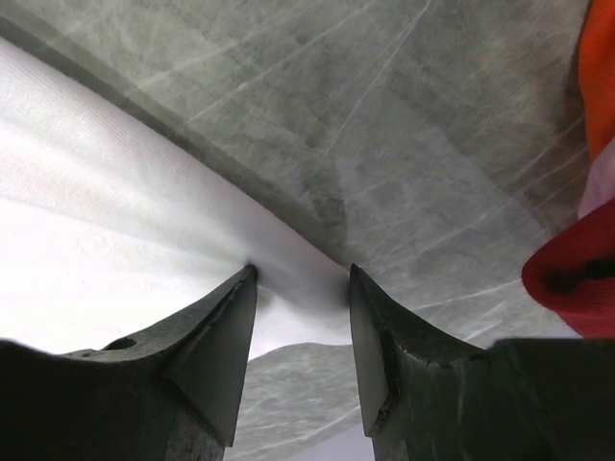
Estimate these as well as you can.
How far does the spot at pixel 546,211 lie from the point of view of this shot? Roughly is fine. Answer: Approximately 16 centimeters.
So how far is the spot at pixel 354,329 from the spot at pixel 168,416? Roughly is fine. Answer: Approximately 8 centimeters.
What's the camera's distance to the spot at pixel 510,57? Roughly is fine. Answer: Approximately 10 centimeters.
